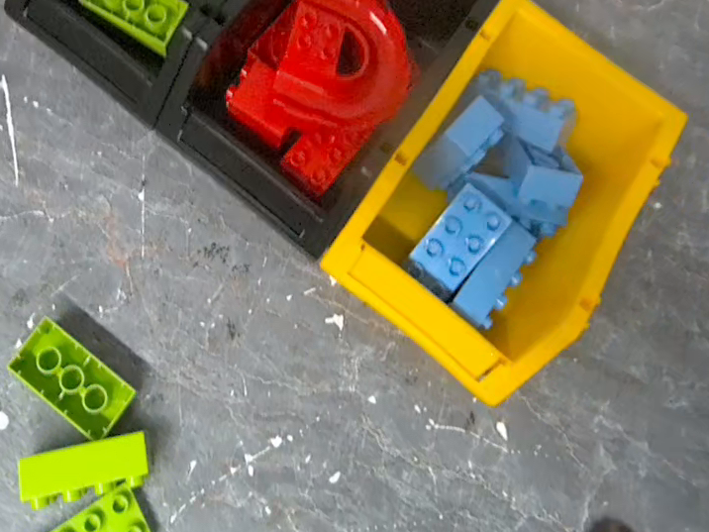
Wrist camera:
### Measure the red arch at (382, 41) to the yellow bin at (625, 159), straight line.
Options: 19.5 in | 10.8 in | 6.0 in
6.0 in

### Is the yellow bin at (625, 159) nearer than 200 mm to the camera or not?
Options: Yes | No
No

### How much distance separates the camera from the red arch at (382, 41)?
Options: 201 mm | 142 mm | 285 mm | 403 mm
403 mm

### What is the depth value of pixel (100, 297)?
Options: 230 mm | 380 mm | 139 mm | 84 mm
380 mm

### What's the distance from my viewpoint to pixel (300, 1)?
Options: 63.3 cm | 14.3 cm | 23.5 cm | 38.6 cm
38.6 cm

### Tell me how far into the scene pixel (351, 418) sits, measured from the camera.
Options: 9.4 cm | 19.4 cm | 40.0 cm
40.0 cm

